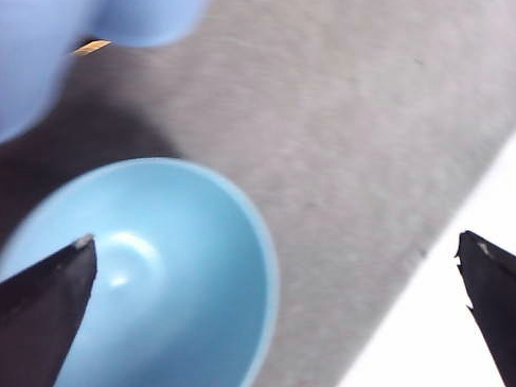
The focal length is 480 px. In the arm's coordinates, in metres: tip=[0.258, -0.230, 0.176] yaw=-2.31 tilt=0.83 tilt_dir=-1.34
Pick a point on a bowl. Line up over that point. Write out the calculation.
Bowl: pixel (170, 285)
Where the gripper would land: (125, 265)
Offset right in the image ≈ 0.024 m
Offset up in the image ≈ -0.011 m
Image right, in the arm's axes = (cos(yaw), sin(yaw)) = (cos(-2.31), sin(-2.31)) = (-0.674, -0.739)
Image up, in the arm's axes = (-sin(yaw), cos(yaw)) = (0.739, -0.674)
Move = offset right × image right + offset up × image up = 0.024 × (-0.674, -0.739) + (-0.011) × (0.739, -0.674) = (-0.024, -0.010) m
Goal = tip + move = (0.258, -0.230) + (-0.024, -0.010) = (0.234, -0.240) m
Length of the move = √((-0.024)² + (-0.010)²) = 0.026 m
Already lined up (within 0.02 m)? 0.026 ≥ 0.02, so no
